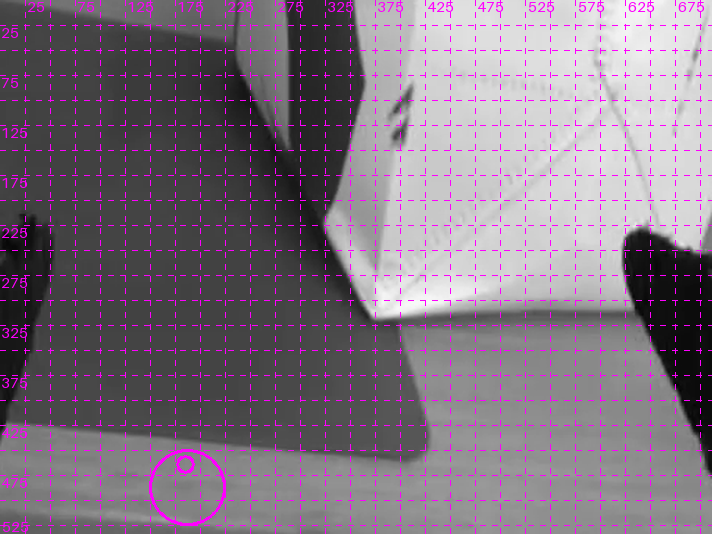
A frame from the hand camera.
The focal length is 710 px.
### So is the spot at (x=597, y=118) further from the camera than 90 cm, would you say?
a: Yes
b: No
b

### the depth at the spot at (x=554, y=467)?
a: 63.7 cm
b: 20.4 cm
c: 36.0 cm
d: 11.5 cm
c

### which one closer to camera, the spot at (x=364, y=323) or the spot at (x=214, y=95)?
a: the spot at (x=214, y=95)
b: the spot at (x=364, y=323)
b

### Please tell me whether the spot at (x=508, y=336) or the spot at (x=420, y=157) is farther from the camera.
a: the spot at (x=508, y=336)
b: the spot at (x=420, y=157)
a

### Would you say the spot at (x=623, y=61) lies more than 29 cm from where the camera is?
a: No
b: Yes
b

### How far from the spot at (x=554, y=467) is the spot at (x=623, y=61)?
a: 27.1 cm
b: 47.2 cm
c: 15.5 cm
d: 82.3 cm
c

